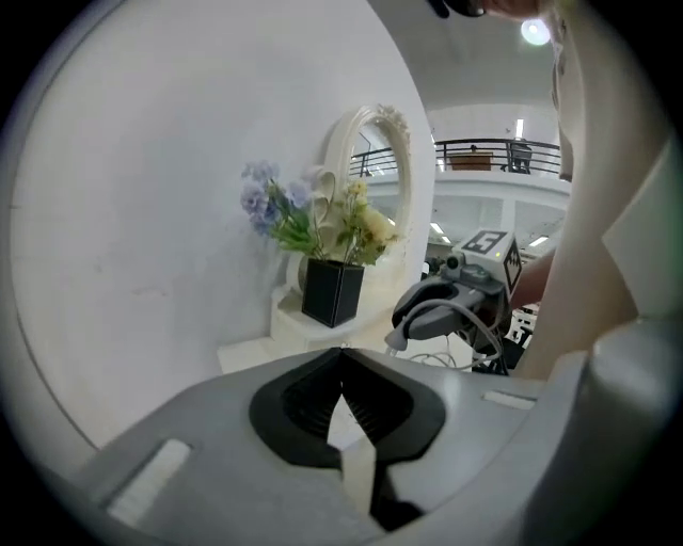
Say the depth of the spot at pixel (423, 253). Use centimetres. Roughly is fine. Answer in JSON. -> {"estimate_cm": 120}
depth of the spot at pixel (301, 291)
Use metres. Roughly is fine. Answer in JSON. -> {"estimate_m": 0.36}
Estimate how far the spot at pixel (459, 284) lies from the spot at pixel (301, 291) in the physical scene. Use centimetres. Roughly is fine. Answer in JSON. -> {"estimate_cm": 30}
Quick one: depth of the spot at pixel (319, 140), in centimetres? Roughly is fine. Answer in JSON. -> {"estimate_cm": 37}
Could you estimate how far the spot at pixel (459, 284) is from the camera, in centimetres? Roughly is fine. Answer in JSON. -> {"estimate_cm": 18}
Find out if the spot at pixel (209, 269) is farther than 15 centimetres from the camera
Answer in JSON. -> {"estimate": true}
